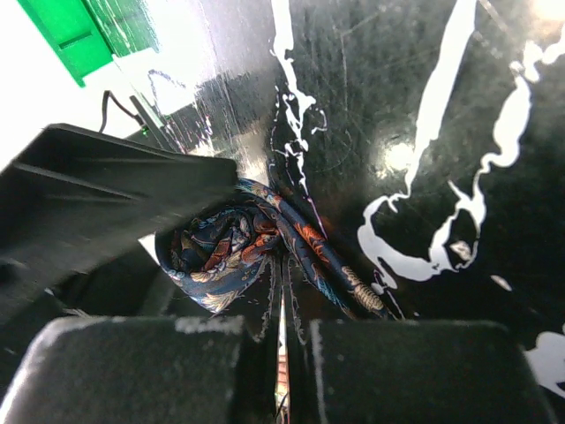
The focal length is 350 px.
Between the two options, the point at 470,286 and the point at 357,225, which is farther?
the point at 357,225

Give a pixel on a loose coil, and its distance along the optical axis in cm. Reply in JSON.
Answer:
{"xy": [219, 252], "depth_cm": 13.8}

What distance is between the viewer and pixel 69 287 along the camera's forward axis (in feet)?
0.535

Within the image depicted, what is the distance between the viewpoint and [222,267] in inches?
5.25

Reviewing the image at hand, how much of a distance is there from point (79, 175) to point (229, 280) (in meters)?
0.070

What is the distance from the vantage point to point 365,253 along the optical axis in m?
0.091

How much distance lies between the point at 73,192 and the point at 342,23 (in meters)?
0.114

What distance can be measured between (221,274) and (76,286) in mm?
83

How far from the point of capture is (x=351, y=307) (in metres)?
0.107

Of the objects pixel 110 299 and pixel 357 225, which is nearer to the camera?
pixel 357 225

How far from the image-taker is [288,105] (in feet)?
0.268

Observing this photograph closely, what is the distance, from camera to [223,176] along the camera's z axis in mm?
125

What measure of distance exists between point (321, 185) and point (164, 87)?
0.610 feet

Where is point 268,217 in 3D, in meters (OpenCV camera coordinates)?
(-0.007, 0.001, 0.137)

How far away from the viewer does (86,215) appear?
11.6 cm

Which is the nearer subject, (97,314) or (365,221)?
(365,221)

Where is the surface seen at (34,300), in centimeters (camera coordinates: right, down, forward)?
(-10.4, 3.5, 14.2)

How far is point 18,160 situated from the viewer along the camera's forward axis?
0.126 metres
